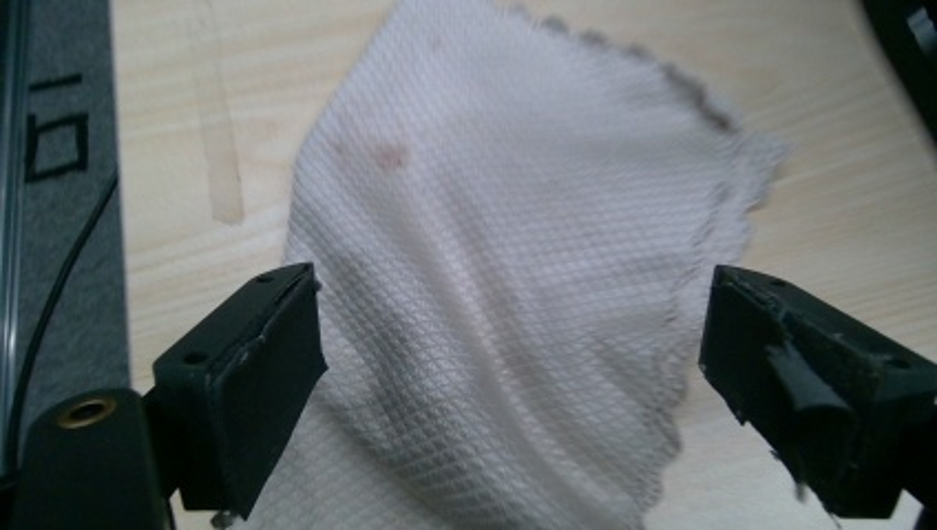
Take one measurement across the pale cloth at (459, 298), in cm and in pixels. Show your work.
Actual size: about 11.5 cm
Endpoints: (288, 239), (685, 376)
Apparent size = sqrt((685 - 288)^2 + (376 - 239)^2) = 420 px
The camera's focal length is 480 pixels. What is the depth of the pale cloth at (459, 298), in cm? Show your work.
Distance = focal length * actual size / apparent size = 480 * 11.5 / 420 = 13.1 cm
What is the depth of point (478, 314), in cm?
13.1
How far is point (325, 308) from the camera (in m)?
0.133
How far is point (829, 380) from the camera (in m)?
0.066
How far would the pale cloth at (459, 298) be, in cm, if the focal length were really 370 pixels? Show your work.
Distance = focal length * actual size / apparent size = 370 * 11.5 / 420 = 10.1 cm
